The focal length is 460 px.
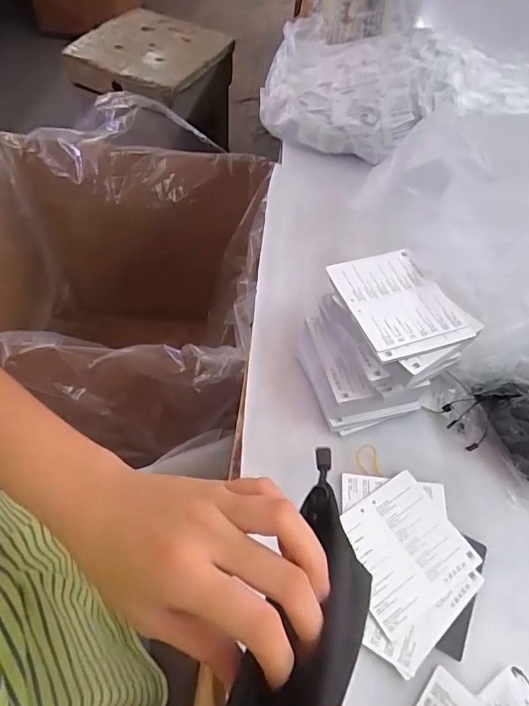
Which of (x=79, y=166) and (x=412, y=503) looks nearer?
(x=412, y=503)

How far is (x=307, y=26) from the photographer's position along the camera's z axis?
0.801 m

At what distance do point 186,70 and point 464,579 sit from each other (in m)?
1.515

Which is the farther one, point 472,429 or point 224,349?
point 224,349

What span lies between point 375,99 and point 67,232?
2.208 feet

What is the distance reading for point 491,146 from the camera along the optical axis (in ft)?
1.362

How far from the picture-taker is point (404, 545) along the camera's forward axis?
37.0 cm

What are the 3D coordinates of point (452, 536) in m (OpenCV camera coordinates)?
(0.154, 0.150, 0.376)

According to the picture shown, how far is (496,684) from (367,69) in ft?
2.349

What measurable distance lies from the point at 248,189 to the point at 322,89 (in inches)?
12.12

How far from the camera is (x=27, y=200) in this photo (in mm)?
958

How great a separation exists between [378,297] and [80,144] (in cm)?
76.7

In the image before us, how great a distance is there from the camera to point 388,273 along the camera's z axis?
16.56 inches

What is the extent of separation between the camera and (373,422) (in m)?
0.430

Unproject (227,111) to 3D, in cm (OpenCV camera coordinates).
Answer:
(-17.5, -114.6, 217.9)

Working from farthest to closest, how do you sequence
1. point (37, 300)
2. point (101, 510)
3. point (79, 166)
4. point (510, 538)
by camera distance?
1. point (37, 300)
2. point (79, 166)
3. point (510, 538)
4. point (101, 510)

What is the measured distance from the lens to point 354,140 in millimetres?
644

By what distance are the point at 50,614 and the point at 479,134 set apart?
507 mm

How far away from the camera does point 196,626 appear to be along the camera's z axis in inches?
8.33

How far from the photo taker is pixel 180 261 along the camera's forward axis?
1.015 meters

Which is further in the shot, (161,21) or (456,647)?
(161,21)

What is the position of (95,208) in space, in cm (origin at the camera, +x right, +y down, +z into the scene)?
(-34.3, -29.3, 93.8)

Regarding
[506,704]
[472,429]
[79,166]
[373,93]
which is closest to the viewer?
[506,704]
